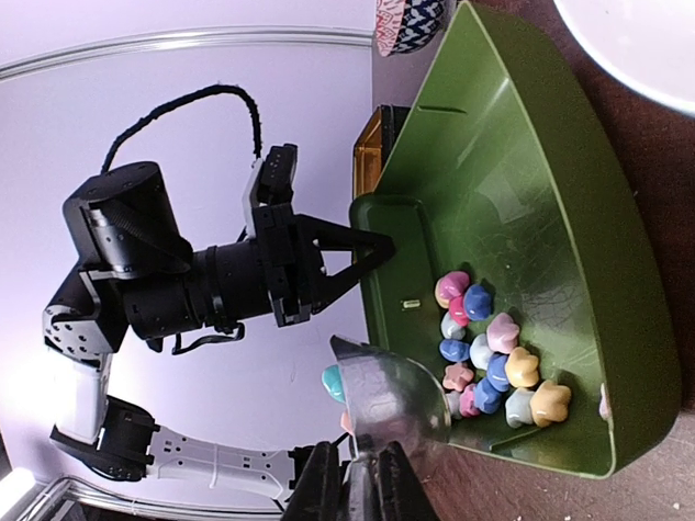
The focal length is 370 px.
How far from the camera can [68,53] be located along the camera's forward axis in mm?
577

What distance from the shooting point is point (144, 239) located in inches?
7.79

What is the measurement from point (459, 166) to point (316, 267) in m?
0.123

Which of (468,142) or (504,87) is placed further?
(468,142)

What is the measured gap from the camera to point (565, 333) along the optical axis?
15.7cm

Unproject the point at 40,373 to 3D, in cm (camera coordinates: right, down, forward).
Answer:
(-68.7, 25.3, 60.8)

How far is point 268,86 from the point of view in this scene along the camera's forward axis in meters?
0.661

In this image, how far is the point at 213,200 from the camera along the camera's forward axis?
25.79 inches

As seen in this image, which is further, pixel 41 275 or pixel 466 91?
pixel 41 275

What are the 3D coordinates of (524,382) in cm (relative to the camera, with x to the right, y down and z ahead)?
(9.4, 6.5, 17.5)

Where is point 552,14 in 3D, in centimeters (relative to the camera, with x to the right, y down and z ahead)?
(11.1, -13.3, 14.9)

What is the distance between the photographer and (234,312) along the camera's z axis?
24.6 centimetres

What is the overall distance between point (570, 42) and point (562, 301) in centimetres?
13.1

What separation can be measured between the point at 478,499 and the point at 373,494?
9.24 inches

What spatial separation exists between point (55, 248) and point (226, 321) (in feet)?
2.103

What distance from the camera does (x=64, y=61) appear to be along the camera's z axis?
585mm

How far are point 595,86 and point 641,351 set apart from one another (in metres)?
0.118

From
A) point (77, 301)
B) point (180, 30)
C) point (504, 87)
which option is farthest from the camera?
point (180, 30)

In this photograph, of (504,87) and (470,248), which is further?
(470,248)

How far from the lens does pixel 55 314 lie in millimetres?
215

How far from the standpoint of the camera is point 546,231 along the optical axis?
0.172 meters

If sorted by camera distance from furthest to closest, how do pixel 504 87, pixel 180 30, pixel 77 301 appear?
pixel 180 30, pixel 77 301, pixel 504 87
